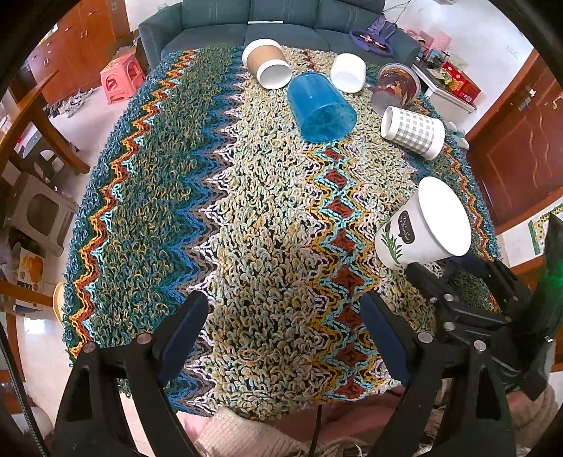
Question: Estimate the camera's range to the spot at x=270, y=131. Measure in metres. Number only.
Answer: 0.25

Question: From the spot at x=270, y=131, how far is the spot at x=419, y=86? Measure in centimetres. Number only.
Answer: 31

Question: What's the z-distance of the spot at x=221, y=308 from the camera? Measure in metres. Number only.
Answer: 0.17

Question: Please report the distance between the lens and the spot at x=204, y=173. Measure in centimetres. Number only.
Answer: 22

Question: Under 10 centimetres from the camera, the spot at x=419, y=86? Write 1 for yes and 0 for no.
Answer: 0

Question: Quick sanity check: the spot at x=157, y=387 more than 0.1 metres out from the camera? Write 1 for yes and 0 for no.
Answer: 0

